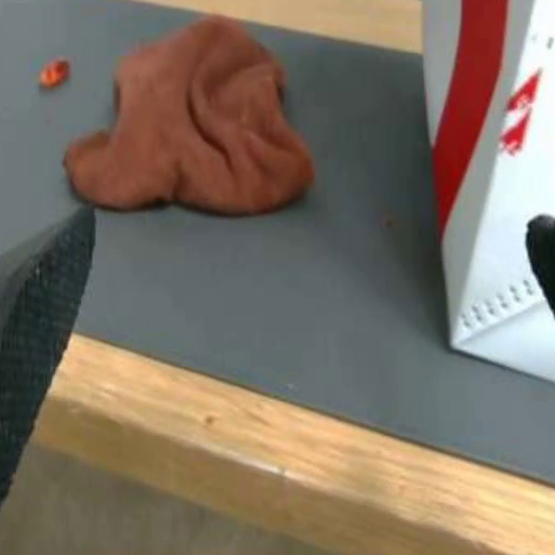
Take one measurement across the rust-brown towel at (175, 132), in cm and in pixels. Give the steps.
Actual size ≈ 11.8 cm
Endpoints: (65, 168), (280, 100)
Size in pixels = √((280 - 65)² + (168 - 100)²) = 225 px
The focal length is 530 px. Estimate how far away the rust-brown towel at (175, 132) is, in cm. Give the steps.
Depth = focal length × actual size / size in pixels = 530 × 11.8 / 225 = 27.8 cm
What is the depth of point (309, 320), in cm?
22.4
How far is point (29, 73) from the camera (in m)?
0.398
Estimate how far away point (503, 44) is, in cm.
18.6
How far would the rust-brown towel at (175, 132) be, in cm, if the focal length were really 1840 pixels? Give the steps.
Depth = focal length × actual size / size in pixels = 1840 × 11.8 / 225 = 96.5 cm
